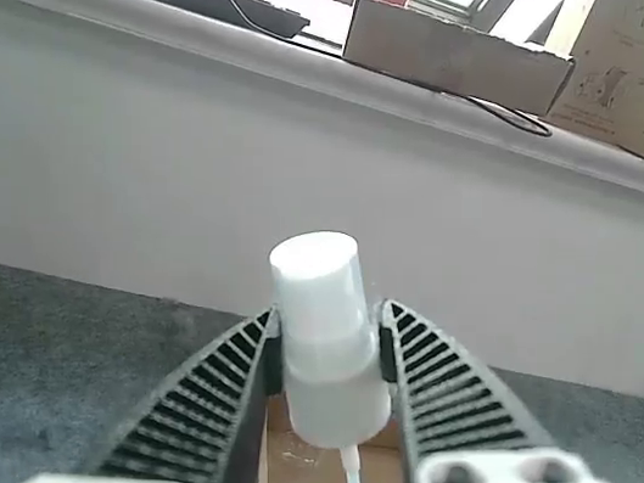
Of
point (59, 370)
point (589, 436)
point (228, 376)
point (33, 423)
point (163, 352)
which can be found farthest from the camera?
point (589, 436)

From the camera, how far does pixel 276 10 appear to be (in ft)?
1.501

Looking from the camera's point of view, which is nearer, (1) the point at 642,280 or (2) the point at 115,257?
(2) the point at 115,257

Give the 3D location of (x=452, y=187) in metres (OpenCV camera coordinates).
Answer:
(0.125, -0.052, 0.531)

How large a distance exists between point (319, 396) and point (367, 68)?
0.381 metres

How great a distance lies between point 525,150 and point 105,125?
0.371 m

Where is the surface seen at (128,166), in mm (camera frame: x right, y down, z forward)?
(-171, -67, 486)

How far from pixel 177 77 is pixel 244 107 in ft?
0.197

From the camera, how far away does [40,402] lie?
38.4 cm

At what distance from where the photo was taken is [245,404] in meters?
0.100

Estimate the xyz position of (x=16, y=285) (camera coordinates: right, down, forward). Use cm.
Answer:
(-27.4, 3.9, 49.6)

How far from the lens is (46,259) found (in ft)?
1.660

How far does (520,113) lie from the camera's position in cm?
48.0

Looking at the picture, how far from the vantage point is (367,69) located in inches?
18.10

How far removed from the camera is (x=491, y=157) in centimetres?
52.3

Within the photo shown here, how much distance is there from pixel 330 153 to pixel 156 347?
230 mm

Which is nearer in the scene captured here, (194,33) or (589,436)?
(194,33)

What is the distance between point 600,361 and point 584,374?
22mm

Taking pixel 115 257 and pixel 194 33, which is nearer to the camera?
pixel 194 33

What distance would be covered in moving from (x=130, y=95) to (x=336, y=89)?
174 mm

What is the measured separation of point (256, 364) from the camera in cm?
11.2

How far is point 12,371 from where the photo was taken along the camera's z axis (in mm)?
401

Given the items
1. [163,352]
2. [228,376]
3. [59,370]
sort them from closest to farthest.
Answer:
1. [228,376]
2. [59,370]
3. [163,352]
